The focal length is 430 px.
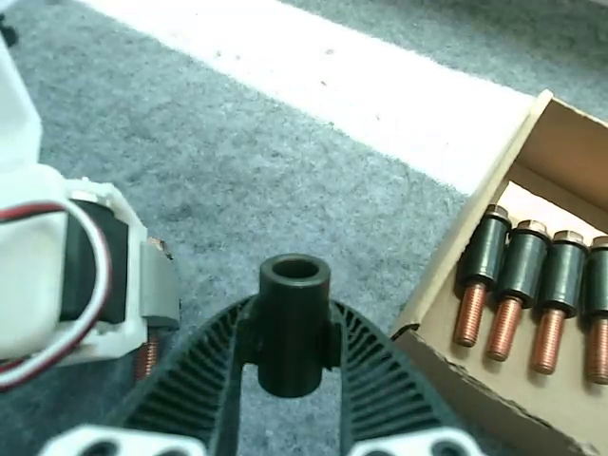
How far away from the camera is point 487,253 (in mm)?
210

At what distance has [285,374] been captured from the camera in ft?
0.375

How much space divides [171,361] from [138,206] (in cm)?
14.7

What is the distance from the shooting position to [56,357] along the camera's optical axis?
10.2 centimetres

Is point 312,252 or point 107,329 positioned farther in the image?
point 312,252

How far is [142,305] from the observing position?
0.134 meters

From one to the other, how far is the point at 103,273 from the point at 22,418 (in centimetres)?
10.7

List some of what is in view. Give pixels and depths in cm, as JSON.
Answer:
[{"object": "short black cylindrical sleeve", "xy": [294, 285], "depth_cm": 10.4}]

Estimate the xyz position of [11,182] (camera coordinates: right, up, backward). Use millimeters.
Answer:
(-79, 12, -112)

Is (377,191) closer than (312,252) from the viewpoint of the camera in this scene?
No

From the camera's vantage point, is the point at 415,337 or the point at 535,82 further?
the point at 535,82

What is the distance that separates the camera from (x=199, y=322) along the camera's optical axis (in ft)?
0.642

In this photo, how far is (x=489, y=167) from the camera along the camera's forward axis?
24.2 cm

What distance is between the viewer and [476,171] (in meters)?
0.256

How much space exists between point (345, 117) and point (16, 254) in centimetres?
19.8

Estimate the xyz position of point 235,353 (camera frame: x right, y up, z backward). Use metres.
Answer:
(-0.019, -0.030, -0.101)

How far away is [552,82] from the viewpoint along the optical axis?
30.4 cm

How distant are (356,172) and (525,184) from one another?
0.333ft
